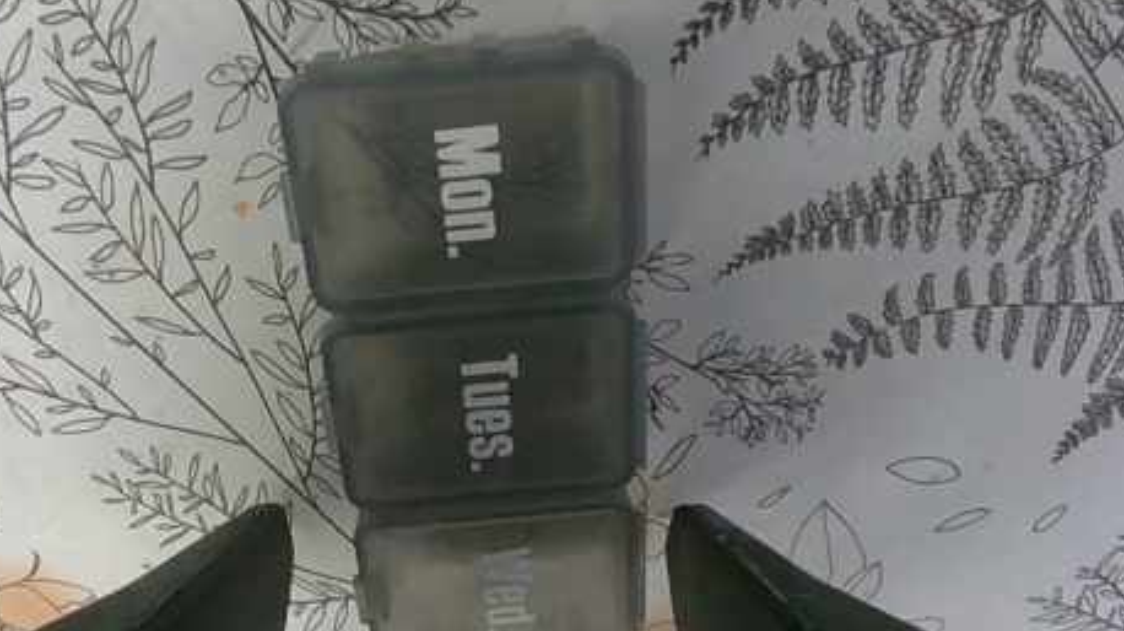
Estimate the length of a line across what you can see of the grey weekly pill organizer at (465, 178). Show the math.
Real size ≈ 4.0 cm
Edges: (321, 365), (644, 339)
Size in the image = √((644 - 321)² + (365 - 339)²) = 324 px
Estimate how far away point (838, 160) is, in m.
0.131
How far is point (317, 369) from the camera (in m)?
0.142
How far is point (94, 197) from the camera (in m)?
0.129
